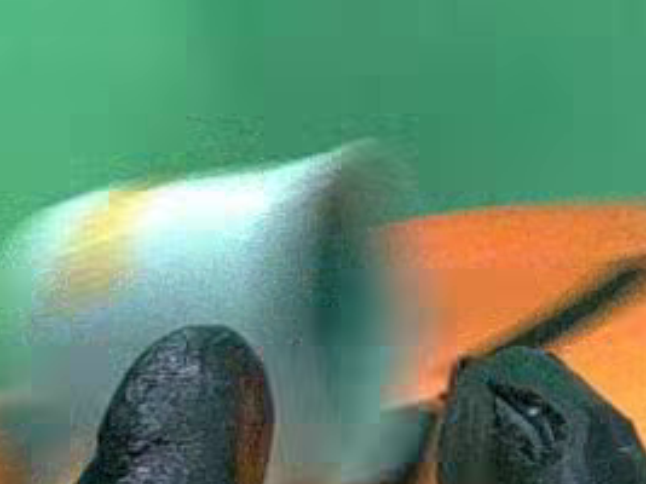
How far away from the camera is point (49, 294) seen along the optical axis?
0.746 feet

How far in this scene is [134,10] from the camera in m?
0.432

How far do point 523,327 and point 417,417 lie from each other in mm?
53

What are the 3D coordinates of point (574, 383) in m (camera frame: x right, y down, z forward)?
(0.021, 0.012, 0.082)

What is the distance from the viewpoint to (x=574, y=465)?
0.071m

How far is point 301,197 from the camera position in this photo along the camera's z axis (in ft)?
0.740

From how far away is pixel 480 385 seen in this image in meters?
0.085

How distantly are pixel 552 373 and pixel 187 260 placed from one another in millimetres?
142

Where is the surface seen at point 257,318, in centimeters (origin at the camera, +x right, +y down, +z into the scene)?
(-1.4, 1.6, 20.6)

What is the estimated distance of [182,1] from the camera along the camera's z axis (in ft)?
1.418

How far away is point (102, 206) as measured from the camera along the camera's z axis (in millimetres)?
239

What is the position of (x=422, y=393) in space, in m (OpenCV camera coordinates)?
(0.026, 0.041, 0.263)

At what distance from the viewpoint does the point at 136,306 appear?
0.711ft

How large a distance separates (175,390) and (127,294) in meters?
0.142

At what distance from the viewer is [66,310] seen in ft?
0.733
